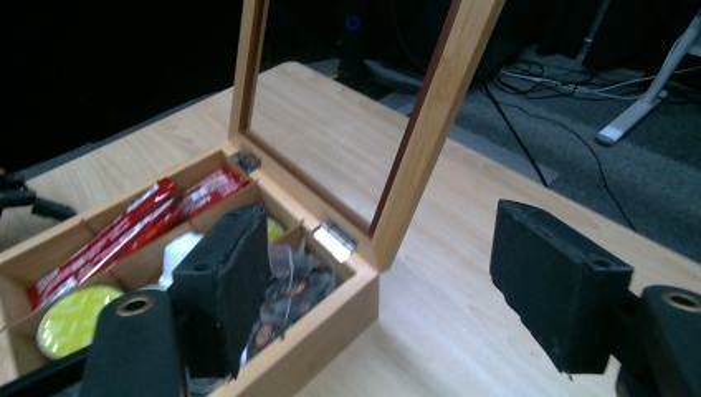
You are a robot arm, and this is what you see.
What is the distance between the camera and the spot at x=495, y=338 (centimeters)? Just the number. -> 30.0
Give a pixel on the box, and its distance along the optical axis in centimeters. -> x=323, y=326, 24.5 cm
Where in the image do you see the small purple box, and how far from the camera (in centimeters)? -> not in the image
